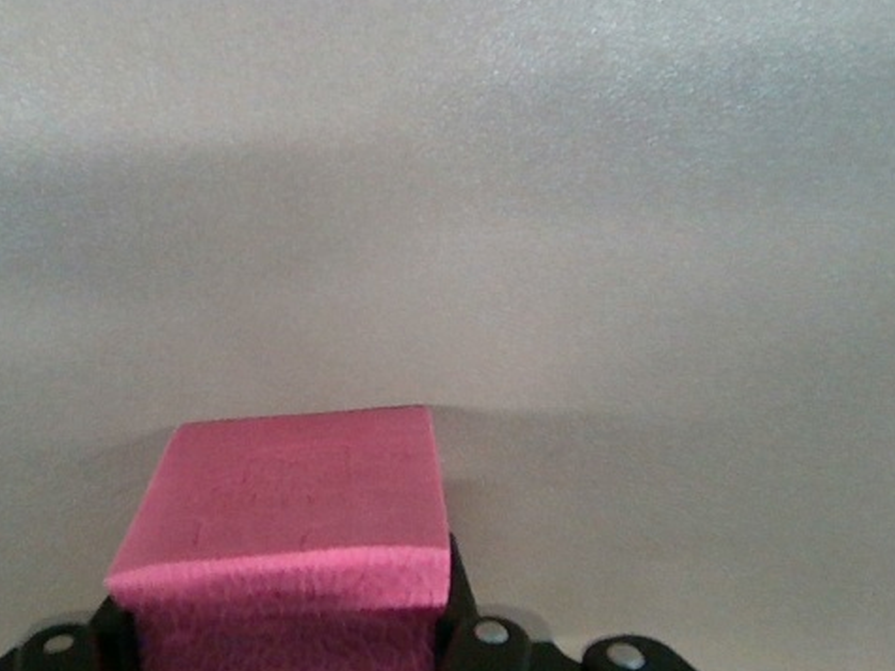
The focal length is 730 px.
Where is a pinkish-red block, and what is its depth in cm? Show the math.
Pixel: (279, 572)
Endpoints: (114, 597), (447, 572)
Apparent size = sqrt((447 - 114)^2 + (597 - 572)^2) = 334 px
True size ≈ 5.5 cm
Distance = focal length * true size / apparent size = 730 * 5.5 / 334 = 12.0 cm
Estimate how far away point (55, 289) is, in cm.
16.6
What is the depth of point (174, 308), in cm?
16.7
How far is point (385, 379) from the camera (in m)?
0.170
